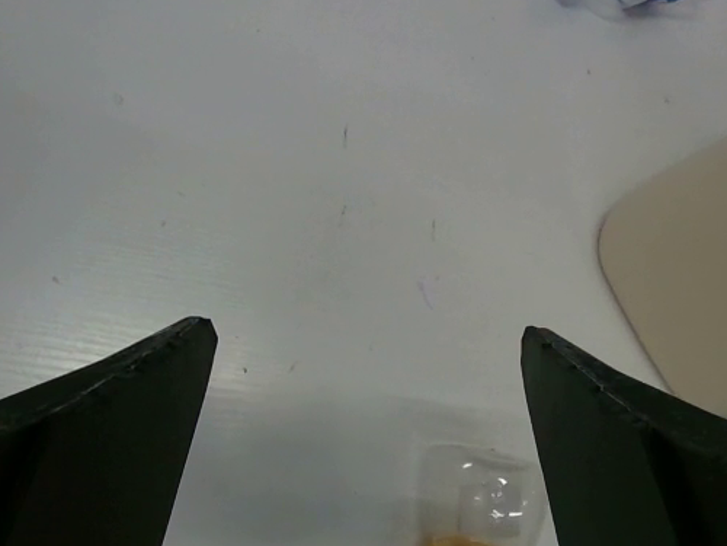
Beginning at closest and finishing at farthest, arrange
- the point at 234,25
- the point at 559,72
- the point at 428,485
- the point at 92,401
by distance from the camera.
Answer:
the point at 92,401
the point at 428,485
the point at 234,25
the point at 559,72

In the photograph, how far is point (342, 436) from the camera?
34.4cm

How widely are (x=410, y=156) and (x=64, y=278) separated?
0.230 metres

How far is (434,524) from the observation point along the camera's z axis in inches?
13.66

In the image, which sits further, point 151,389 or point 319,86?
point 319,86

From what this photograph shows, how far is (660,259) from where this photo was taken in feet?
1.194

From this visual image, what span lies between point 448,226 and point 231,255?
148mm

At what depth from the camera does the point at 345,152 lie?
38.7 centimetres

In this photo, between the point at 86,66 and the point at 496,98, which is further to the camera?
the point at 496,98

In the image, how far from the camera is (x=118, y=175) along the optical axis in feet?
1.123

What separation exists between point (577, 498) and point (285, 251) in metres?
0.277

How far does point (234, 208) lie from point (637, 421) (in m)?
0.307

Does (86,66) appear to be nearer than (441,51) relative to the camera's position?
Yes

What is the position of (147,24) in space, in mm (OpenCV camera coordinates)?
(-138, -159, 368)

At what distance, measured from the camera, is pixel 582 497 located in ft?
0.331

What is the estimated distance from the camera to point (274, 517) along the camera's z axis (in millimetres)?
323

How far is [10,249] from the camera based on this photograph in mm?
317

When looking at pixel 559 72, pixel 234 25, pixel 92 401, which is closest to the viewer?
pixel 92 401

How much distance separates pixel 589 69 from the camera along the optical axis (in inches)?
18.39

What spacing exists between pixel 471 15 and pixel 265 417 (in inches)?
13.28

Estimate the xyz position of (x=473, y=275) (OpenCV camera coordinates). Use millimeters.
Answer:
(76, 2, 393)

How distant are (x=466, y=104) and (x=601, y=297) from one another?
0.176m

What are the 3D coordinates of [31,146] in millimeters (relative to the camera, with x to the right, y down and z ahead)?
(-190, -73, 332)
